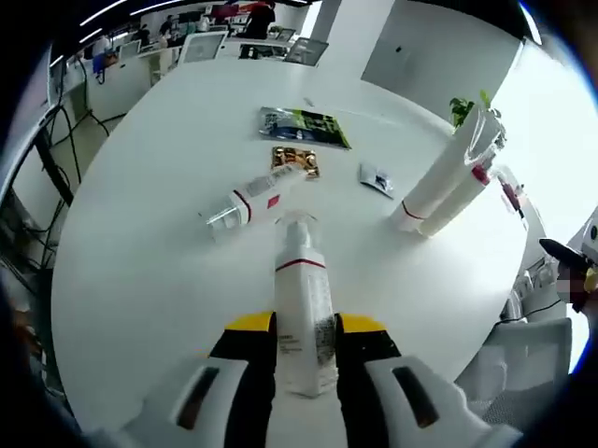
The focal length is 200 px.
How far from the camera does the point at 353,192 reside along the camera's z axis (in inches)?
10.08

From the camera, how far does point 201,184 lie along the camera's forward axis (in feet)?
0.669

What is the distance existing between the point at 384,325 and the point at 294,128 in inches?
12.39

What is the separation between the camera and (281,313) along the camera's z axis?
10.6cm

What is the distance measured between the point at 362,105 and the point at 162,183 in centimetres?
56.3

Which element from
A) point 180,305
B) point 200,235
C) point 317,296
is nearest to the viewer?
point 317,296

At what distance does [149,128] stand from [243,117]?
18.1cm

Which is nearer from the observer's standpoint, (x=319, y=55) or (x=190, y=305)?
(x=190, y=305)

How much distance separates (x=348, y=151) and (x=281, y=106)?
0.588 feet

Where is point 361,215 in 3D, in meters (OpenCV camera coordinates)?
(0.072, -0.011, 0.236)

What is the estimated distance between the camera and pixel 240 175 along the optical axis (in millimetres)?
225

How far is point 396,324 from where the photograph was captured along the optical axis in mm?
167

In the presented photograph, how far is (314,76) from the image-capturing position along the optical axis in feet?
2.008

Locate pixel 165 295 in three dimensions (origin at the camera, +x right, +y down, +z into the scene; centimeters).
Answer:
(-11.8, 6.2, 13.2)

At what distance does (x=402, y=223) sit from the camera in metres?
0.230

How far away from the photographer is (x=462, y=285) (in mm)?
218

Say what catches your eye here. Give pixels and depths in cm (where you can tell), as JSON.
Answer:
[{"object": "chair", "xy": [519, 359]}, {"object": "small grey sachet", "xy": [377, 177], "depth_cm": 28.7}, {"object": "gold-coloured pack", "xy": [296, 158], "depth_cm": 26.4}, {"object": "white round table", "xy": [140, 280], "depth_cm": 13.0}, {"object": "potted plant", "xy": [462, 107]}, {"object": "dark green sachet", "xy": [305, 126], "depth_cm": 32.1}]

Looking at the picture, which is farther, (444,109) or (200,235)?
(444,109)
